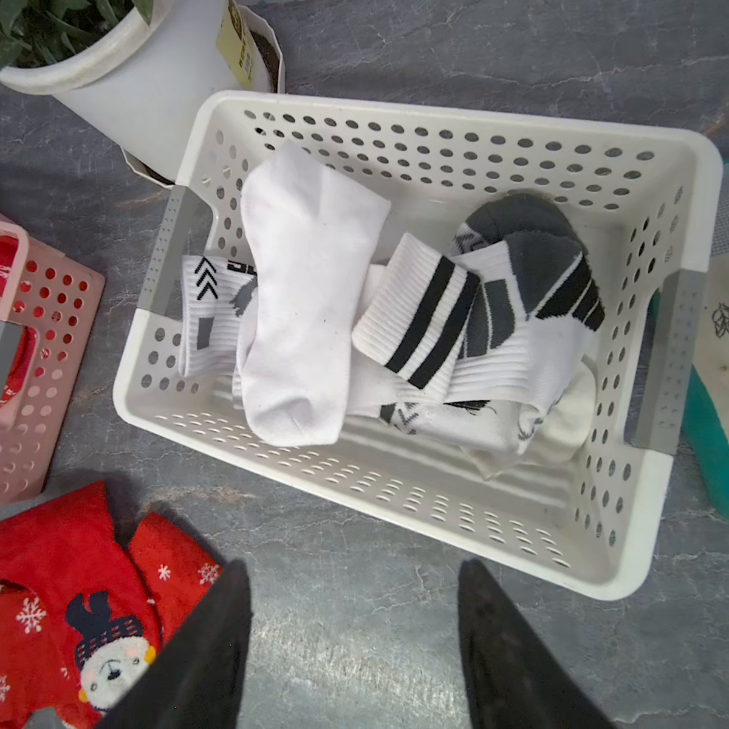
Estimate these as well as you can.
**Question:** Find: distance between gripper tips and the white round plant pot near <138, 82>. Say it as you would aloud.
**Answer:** Twenty-eight centimetres.

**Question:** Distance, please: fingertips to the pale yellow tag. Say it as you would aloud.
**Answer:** Thirty-three centimetres.

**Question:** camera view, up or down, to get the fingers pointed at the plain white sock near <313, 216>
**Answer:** Up.

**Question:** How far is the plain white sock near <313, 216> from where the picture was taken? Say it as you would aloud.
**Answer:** Twenty-five centimetres.

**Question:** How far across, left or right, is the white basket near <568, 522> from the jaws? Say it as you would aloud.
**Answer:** Thirteen centimetres to the right.

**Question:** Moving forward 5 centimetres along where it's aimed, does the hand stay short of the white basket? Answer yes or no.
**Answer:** Yes.

